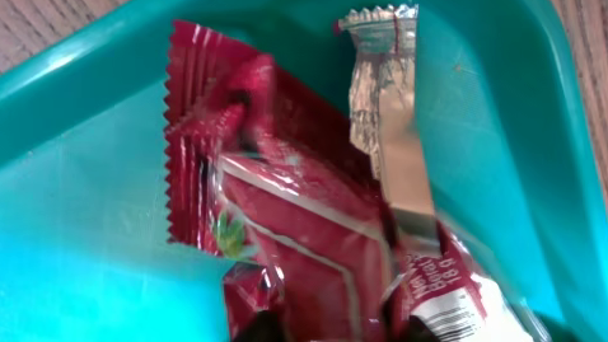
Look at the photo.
What's the length of the vector from the point at (421, 134) to the point at (461, 212)?
A) 2.8 cm B) 1.4 cm
Answer: A)
The point at (104, 37) and the point at (20, 263): which one is nearer to the camera?
A) the point at (104, 37) B) the point at (20, 263)
Answer: A)
Estimate the camera's range to the point at (421, 134).
A) 17.5 cm B) 10.4 cm C) 29.6 cm
Answer: B)
Say how far the point at (158, 98) is from the point at (20, 263).
A) 7.4 cm B) 1.7 cm C) 15.4 cm D) 3.6 cm
Answer: A)
The point at (158, 98) is how far from the camera?
A) 10.6 cm B) 22.8 cm C) 4.9 cm D) 2.3 cm
Answer: A)
How far is the point at (102, 319) from me, looking through this camera?
A) 8.5 cm B) 14.1 cm
Answer: B)
Based on this photo, what's the distance between the point at (104, 37) and the point at (456, 169)?
A) 6.0 cm B) 8.9 cm
Answer: B)
